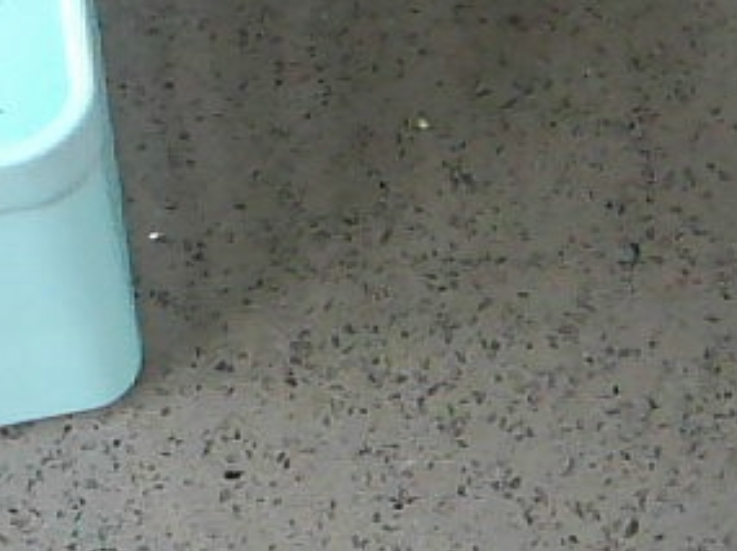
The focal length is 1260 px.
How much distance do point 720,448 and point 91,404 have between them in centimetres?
13.9

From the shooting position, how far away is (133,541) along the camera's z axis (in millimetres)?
272

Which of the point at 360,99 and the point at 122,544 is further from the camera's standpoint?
the point at 360,99

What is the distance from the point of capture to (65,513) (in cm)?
27.6

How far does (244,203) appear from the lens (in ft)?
1.064

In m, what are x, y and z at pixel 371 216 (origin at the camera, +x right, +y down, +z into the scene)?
(0.001, -0.015, 0.321)

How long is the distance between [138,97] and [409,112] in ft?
0.243

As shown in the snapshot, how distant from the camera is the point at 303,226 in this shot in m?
0.320

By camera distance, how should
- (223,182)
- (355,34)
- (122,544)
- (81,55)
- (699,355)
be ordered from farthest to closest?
1. (355,34)
2. (223,182)
3. (699,355)
4. (122,544)
5. (81,55)

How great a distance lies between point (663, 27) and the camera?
0.353 meters

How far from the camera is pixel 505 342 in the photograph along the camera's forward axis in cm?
30.0

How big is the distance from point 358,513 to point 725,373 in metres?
0.089

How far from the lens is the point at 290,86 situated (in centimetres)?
34.7

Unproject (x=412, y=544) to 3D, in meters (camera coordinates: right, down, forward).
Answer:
(0.009, 0.058, 0.271)

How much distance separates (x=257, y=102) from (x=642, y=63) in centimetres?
10.2

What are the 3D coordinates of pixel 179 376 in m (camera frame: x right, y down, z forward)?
(-0.044, 0.024, 0.296)

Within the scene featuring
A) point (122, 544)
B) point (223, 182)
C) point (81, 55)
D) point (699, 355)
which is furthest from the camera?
point (223, 182)

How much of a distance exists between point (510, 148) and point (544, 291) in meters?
0.044

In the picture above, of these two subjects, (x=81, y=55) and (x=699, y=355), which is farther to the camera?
(x=699, y=355)

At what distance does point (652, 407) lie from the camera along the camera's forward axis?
11.42 inches

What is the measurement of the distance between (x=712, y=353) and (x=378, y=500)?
0.084 metres

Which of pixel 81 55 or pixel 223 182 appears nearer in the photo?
pixel 81 55

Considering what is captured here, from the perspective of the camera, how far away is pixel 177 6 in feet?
1.198
